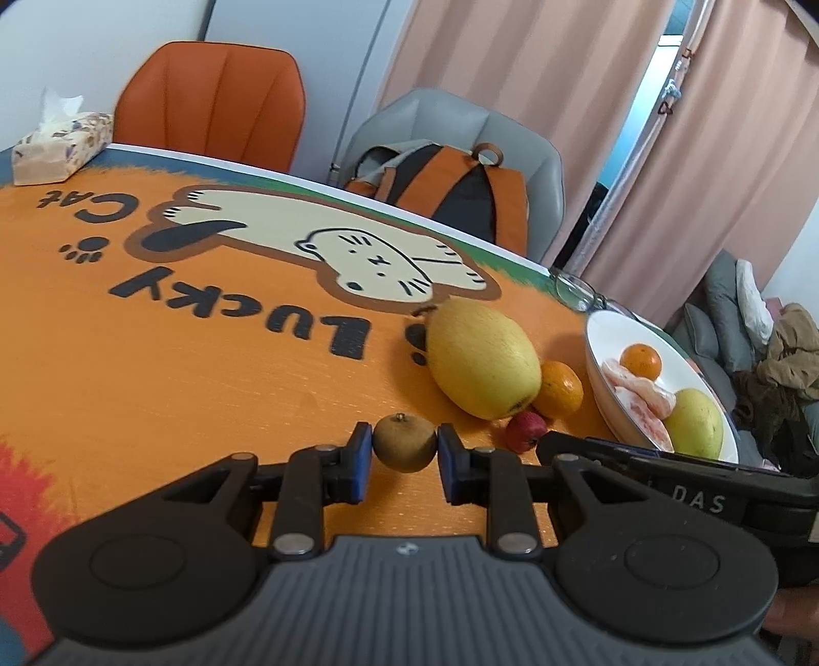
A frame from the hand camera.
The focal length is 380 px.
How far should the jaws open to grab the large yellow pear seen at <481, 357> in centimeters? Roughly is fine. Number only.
8
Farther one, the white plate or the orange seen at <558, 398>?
white plate
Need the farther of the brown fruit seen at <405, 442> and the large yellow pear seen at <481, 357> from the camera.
large yellow pear
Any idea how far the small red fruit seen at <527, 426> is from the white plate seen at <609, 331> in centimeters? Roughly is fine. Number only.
18
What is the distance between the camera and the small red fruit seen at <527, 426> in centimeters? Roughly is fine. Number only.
21
